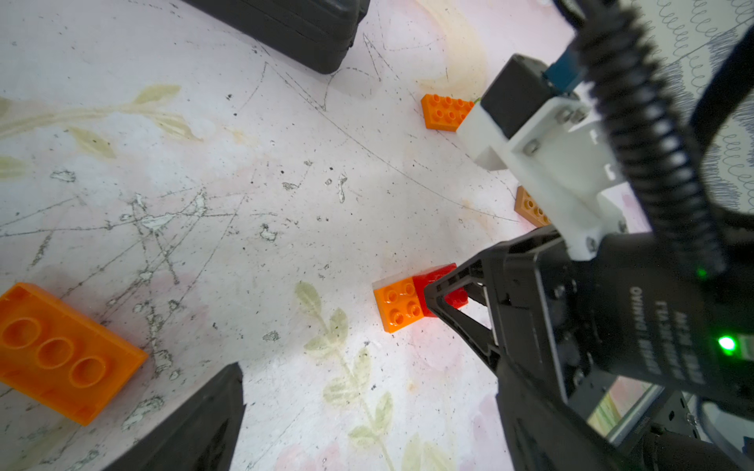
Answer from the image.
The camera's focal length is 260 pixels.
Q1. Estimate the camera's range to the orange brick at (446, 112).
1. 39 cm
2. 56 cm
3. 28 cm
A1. 3

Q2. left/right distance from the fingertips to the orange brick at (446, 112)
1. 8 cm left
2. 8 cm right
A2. 2

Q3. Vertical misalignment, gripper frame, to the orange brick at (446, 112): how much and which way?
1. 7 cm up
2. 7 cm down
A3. 1

